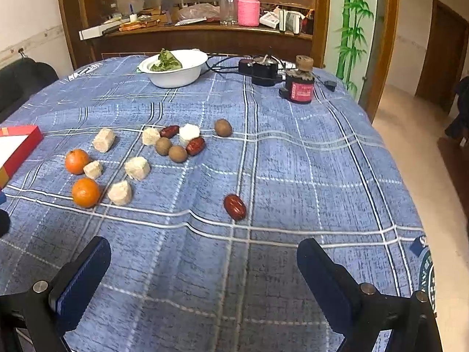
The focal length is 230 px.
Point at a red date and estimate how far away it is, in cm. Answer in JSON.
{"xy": [233, 205], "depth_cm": 20.8}
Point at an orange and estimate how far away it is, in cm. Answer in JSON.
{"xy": [85, 190], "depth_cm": 21.6}
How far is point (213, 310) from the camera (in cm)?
15.0
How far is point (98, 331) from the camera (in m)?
0.134
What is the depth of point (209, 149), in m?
0.289
